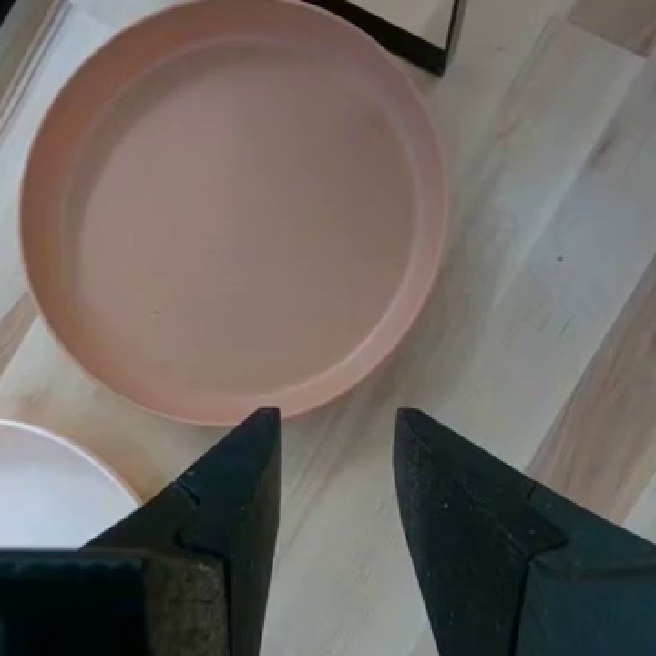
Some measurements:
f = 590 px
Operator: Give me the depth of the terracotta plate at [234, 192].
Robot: Approx. 27.0cm.
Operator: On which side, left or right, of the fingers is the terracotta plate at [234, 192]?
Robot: Left.
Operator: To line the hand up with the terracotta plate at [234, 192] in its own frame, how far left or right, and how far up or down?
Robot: 3.7cm left / 2.4cm up.
